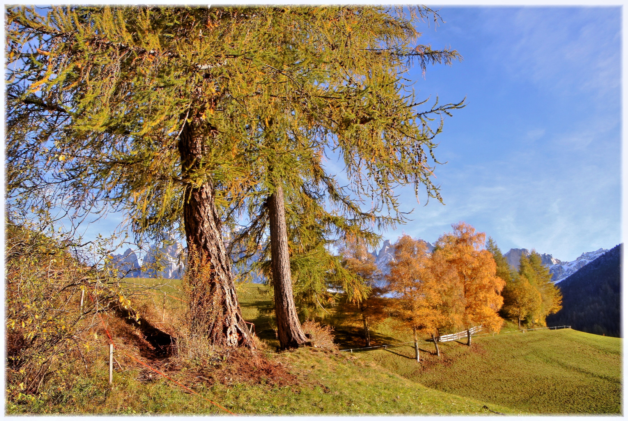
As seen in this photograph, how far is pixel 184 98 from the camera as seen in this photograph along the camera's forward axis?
18.1ft

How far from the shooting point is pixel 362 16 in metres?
8.38

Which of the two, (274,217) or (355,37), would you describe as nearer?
(355,37)

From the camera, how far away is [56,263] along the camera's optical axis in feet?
15.6

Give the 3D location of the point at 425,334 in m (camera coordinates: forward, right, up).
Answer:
(22.52, 7.12, -7.93)

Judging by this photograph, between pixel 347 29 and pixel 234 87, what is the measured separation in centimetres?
290

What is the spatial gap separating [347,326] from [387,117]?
2371 centimetres

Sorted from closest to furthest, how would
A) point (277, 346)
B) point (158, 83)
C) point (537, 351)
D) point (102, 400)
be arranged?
point (102, 400) → point (158, 83) → point (277, 346) → point (537, 351)

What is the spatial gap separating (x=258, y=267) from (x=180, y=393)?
6.81 m

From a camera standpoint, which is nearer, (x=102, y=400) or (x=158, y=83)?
(x=102, y=400)

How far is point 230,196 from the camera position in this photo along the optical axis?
8203 millimetres

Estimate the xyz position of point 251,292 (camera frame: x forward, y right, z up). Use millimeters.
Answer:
(33719, -5983, -7872)

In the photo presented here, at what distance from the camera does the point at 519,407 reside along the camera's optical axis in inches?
596

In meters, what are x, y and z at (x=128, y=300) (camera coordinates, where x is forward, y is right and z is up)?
(4.48, -2.36, -1.15)

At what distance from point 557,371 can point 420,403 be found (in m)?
21.1

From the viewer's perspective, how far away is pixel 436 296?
833 inches

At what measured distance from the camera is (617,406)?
601 inches

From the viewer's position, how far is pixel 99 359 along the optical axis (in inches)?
207

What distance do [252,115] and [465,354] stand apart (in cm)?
2473

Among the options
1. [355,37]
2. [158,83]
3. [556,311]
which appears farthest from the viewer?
[556,311]

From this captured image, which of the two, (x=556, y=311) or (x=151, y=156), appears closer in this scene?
(x=151, y=156)

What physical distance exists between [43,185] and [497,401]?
1883cm

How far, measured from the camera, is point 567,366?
2244 centimetres
